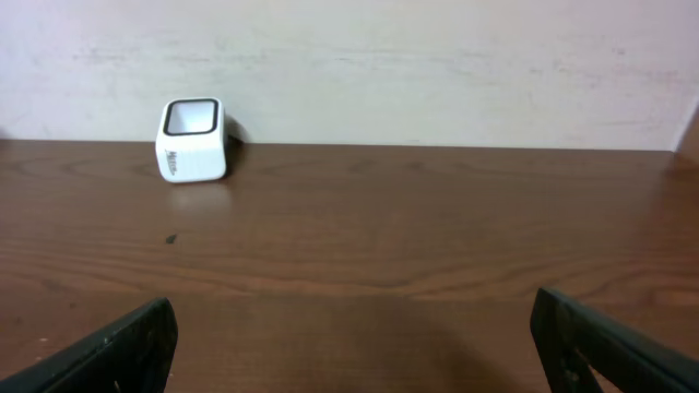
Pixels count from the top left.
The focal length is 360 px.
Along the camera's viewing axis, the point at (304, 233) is 39 cm out.
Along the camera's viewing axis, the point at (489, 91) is 54 cm out.
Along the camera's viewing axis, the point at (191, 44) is 52 cm out.
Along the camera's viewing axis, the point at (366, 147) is 59 cm out.
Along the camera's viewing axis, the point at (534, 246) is 38 cm out.
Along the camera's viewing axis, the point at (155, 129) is 59 cm out.
